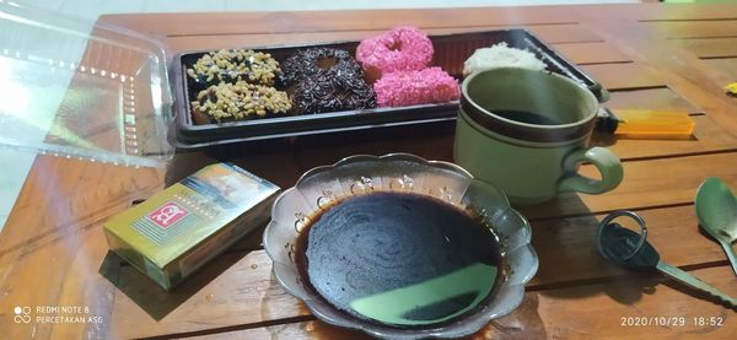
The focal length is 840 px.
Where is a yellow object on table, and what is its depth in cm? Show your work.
Location: (646, 123)
Opposite edges: (597, 122), (694, 125)
Apparent span = √((694 − 597)² + (125 − 122)²) = 97 px
True span ≈ 6.3 cm
Distance = focal length × true span / apparent span = 840 × 6.3 / 97 = 54.6 cm
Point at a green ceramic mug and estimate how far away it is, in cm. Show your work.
Location: (531, 135)
Opposite edges: (461, 100), (620, 181)
Apparent span = √((620 − 461)² + (181 − 100)²) = 178 px
True span ≈ 9.8 cm
Distance = focal length × true span / apparent span = 840 × 9.8 / 178 = 46.2 cm
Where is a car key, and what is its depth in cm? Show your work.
Location: (644, 254)
Opposite edges: (598, 227), (736, 307)
Apparent span = √((736 − 598)² + (307 − 227)²) = 160 px
True span ≈ 8.4 cm
Distance = focal length × true span / apparent span = 840 × 8.4 / 160 = 44.1 cm
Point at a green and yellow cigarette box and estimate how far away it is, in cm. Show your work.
Location: (191, 222)
Opposite edges: (120, 255), (273, 184)
Apparent span = √((273 − 120)² + (255 − 184)²) = 169 px
True span ≈ 8.6 cm
Distance = focal length × true span / apparent span = 840 × 8.6 / 169 = 42.7 cm
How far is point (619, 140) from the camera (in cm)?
53.9
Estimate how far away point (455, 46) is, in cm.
60.1
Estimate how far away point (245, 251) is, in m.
0.439
